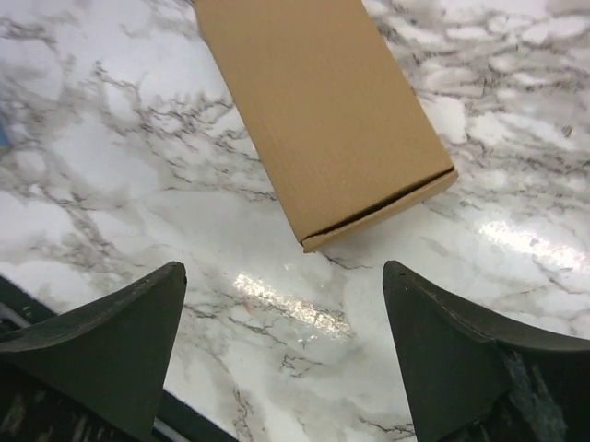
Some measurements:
Is the plain brown cardboard paper box located at (351, 151) sitting left or right of the fingertips?

Right.

How far in front of the end effector tip, along its axis, is the plain brown cardboard paper box located at (351, 151)? (Unit: centimetres) Roughly is fine. Say it as you would aloud.

Seven centimetres.

